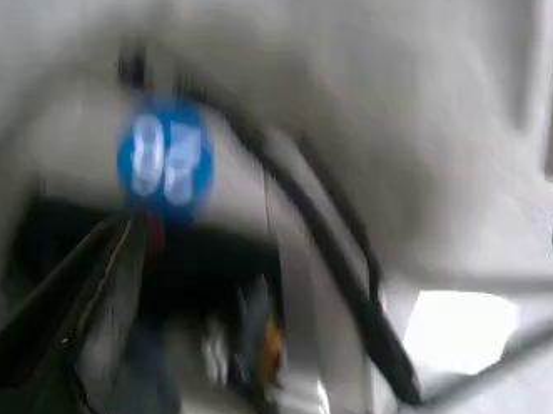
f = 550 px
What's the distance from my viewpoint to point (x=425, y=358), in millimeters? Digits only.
785

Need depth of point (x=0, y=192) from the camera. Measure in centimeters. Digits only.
59.1

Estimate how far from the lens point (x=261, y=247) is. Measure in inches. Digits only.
21.2

